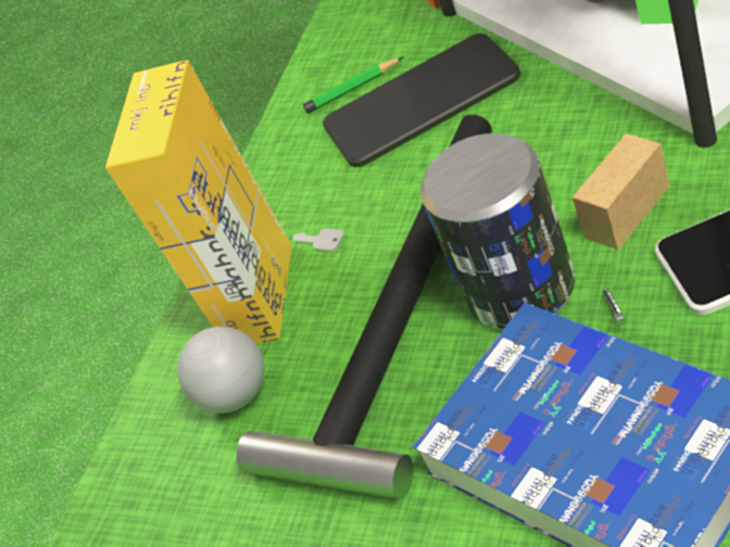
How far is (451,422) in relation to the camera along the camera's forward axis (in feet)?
2.277

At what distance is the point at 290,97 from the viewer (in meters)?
1.020

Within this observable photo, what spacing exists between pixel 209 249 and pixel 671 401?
0.998ft

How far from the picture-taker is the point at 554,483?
25.32 inches

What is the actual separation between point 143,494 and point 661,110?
44.4 centimetres

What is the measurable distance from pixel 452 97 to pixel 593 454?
0.376 meters

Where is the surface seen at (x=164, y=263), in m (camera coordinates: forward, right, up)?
(1.953, -0.326, 0.017)

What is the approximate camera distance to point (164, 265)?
1.950 metres

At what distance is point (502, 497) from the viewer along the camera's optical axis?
2.174 ft

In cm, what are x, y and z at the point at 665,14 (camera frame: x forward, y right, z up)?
(88.8, 22.6, 19.5)

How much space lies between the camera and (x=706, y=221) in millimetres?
759

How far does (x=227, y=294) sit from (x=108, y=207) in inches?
53.72

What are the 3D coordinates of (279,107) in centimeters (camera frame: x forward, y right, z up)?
(101.5, -7.2, 14.1)

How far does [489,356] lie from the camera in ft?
2.354

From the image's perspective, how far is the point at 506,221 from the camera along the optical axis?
69.2 centimetres

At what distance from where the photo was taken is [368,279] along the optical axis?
0.840 meters

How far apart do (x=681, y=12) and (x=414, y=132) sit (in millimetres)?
252

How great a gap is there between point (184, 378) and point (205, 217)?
0.348 feet
